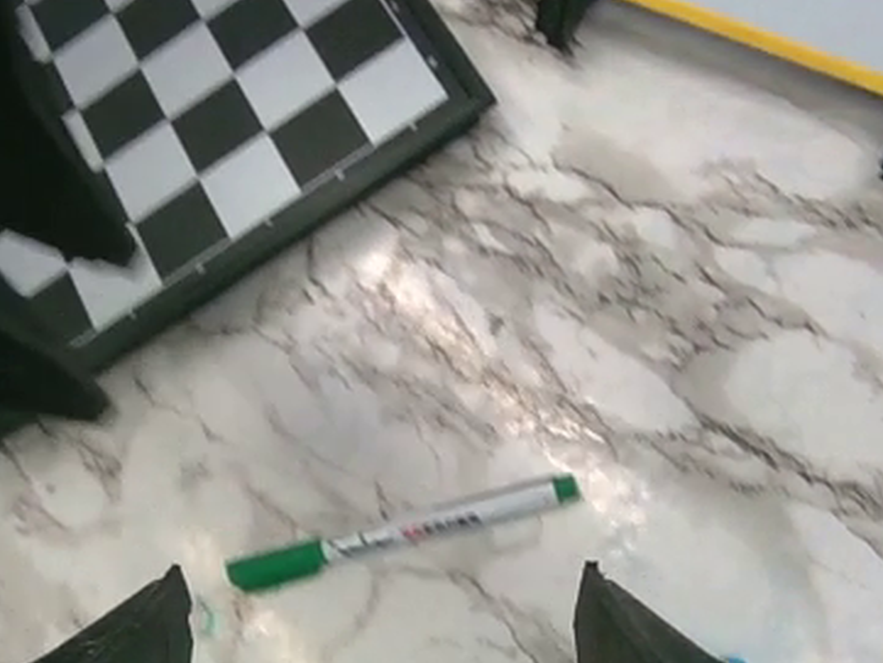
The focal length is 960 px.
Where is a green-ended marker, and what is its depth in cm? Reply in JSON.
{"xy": [287, 563], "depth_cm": 38.3}
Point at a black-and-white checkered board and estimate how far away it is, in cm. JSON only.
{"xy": [245, 50], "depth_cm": 42.4}
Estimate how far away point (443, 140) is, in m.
0.394
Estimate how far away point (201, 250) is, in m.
0.408
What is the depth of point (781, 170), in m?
0.368
